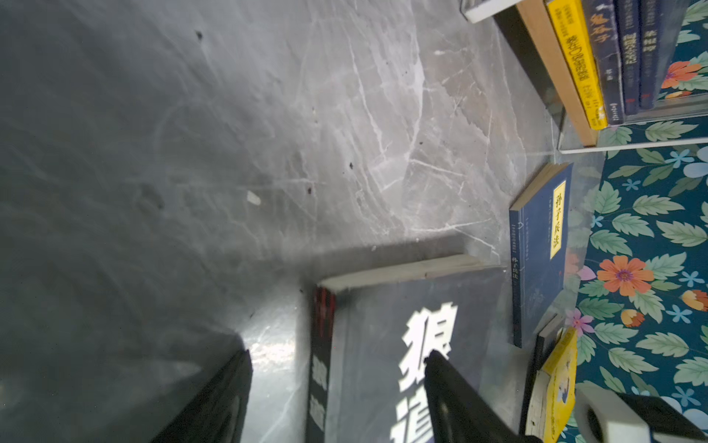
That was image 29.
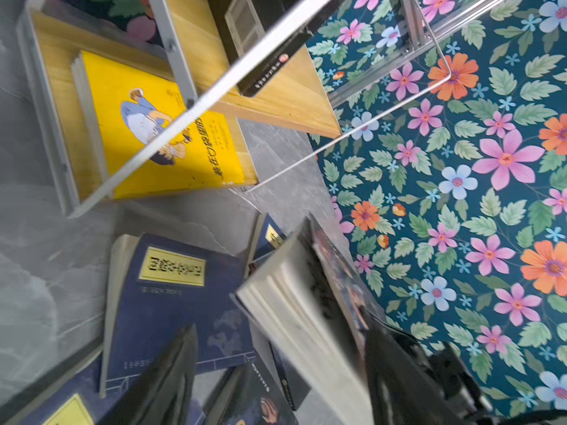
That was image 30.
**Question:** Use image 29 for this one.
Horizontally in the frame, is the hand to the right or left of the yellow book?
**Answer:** Left.

